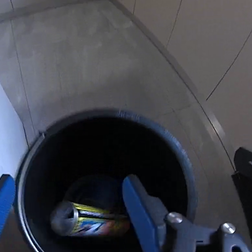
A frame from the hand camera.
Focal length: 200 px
the surface at x=22, y=52 distance from lens	117.5 cm.
the surface at x=128, y=81 distance from lens	116.6 cm.
the surface at x=203, y=37 distance to camera	93.5 cm.
camera range to the surface at x=95, y=13	147.3 cm.
